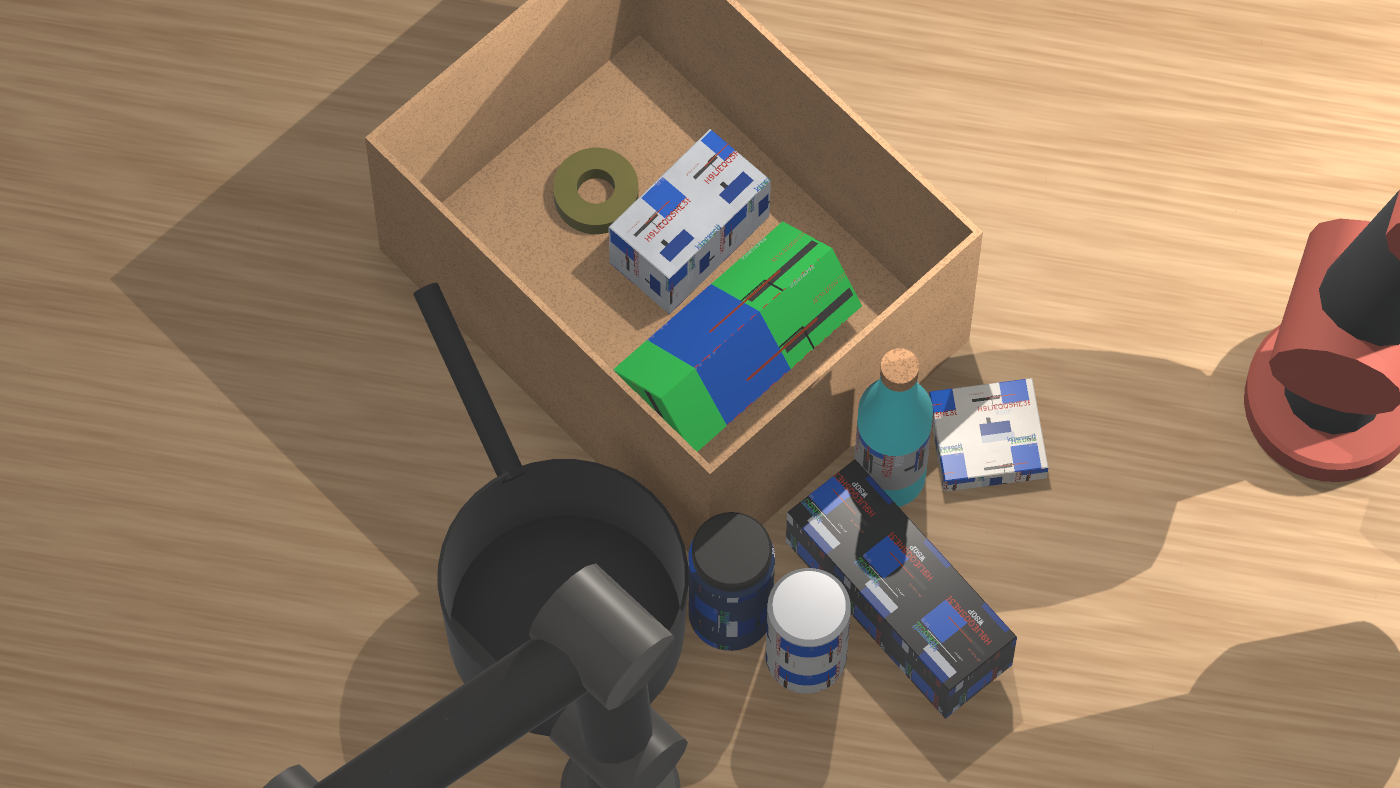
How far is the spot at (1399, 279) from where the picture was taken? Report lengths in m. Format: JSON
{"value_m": 4.02}
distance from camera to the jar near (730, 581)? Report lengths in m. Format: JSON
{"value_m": 4.15}
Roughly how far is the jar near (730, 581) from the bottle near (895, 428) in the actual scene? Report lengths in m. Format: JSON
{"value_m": 0.18}
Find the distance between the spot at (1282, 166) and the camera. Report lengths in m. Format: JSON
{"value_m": 4.45}
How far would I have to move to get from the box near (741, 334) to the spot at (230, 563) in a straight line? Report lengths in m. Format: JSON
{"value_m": 0.46}
